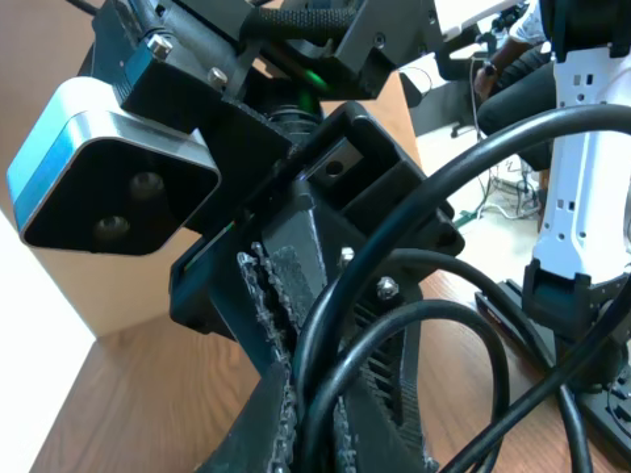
farther item, the point at 409,44 vs the point at 214,360: the point at 214,360
shallower of the point at 289,248 and the point at 433,348: the point at 289,248
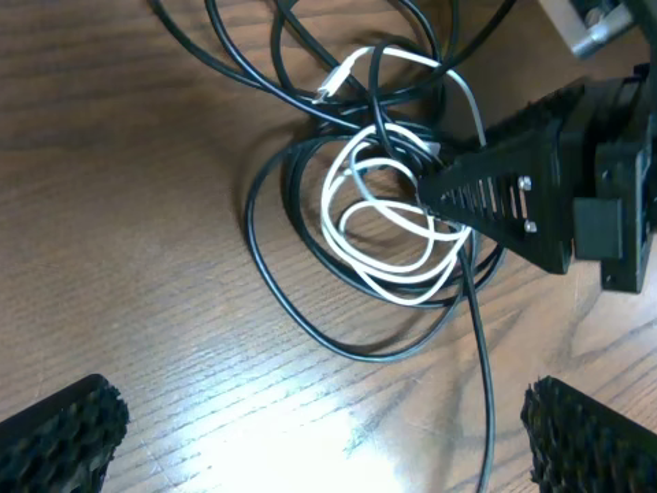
farther item, the point at 366,352 vs the point at 559,236: the point at 366,352
shallower of the point at 363,399 and the point at 118,310: the point at 118,310
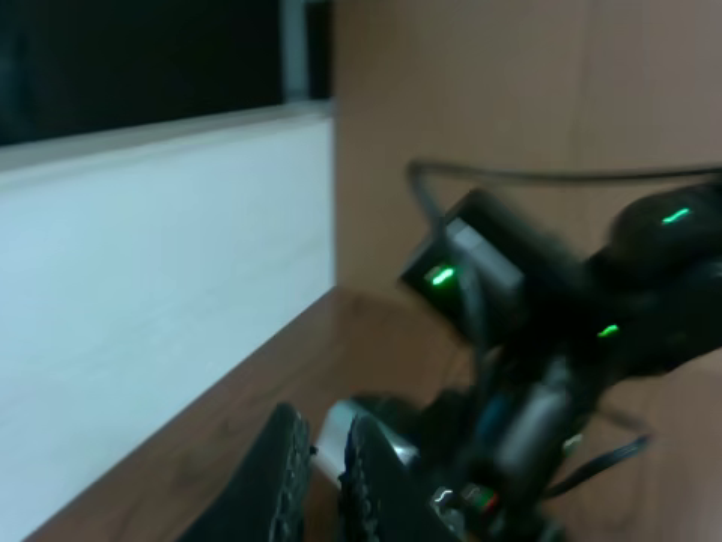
farther item, the point at 127,389 vs the point at 695,65: the point at 695,65
shallower of the point at 71,512 and the point at 665,121: the point at 71,512
